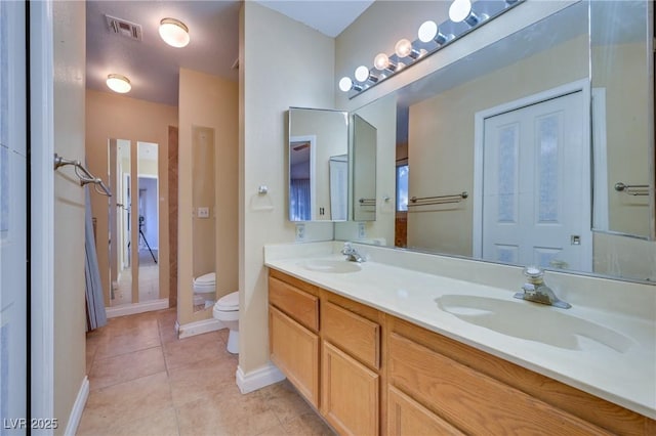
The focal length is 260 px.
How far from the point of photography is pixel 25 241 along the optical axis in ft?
2.92

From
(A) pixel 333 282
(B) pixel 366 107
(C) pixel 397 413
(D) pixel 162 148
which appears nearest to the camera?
(C) pixel 397 413

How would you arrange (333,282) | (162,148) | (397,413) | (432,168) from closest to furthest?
(397,413)
(333,282)
(432,168)
(162,148)

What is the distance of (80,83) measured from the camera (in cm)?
148

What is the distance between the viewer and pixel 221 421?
143 cm

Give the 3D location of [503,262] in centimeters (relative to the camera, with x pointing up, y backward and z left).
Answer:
(-19, -109, -75)

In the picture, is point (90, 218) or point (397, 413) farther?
point (90, 218)

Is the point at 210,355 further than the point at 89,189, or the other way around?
the point at 89,189

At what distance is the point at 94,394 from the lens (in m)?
1.63

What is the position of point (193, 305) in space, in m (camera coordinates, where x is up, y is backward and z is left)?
(-0.87, -2.55, 1.34)

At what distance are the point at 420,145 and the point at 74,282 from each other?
80.2 inches

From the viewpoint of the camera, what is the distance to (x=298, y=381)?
141 centimetres

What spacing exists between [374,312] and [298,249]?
995 mm

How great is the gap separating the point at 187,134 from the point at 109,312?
2.20 m

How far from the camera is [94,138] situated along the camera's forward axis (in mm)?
2842

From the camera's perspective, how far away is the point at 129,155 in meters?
3.02

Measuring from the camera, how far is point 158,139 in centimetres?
316

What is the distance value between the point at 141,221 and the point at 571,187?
3.82m

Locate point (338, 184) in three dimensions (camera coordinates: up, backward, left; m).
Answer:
(0.26, -1.98, -0.08)

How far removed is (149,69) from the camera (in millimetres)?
2439

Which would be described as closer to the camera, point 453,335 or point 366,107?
point 453,335

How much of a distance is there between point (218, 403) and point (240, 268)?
2.67 ft

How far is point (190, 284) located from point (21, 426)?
1.75m
